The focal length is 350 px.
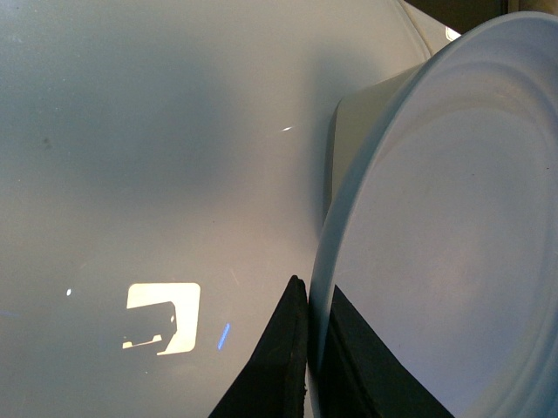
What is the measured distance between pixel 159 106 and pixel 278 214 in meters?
0.191

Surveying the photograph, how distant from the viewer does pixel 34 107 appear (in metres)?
0.320

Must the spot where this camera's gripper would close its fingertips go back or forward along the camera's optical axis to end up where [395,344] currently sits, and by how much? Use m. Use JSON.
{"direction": "forward", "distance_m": 0.033}

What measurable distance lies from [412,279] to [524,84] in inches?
3.71

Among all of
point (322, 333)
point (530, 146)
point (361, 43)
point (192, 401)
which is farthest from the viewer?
point (361, 43)

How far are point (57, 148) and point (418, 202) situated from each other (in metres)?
0.334

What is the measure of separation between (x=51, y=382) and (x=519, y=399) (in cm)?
36.9

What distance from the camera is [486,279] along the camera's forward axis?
6.23 inches

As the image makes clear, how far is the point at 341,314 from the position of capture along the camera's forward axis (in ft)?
0.268

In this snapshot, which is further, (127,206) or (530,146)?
(127,206)

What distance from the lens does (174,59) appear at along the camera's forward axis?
39.2 cm

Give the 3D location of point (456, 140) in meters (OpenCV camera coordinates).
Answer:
(0.071, -0.029, 0.137)

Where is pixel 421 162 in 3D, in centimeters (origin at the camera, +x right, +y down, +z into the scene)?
(5.3, -1.9, 12.9)

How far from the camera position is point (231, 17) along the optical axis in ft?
1.409

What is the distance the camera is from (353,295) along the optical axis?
0.119 m

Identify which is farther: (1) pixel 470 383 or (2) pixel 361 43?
(2) pixel 361 43

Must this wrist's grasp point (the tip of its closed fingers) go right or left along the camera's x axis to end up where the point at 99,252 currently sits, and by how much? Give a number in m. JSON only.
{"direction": "left", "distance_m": 0.187}

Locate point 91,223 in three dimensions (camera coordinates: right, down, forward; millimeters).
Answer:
(-185, 9, 341)

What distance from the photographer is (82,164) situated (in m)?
0.339

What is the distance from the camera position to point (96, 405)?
0.338 m

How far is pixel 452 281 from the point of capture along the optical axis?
14.6 centimetres

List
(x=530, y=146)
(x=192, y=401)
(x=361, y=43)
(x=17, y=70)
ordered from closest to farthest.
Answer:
(x=530, y=146) < (x=17, y=70) < (x=192, y=401) < (x=361, y=43)

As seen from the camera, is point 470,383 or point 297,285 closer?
point 297,285

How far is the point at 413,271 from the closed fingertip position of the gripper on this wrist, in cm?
5.3

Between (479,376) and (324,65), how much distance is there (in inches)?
17.53

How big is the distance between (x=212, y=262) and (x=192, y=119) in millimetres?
167

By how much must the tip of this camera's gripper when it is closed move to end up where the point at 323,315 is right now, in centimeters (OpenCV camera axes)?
(0.2, 0.3, -2.0)
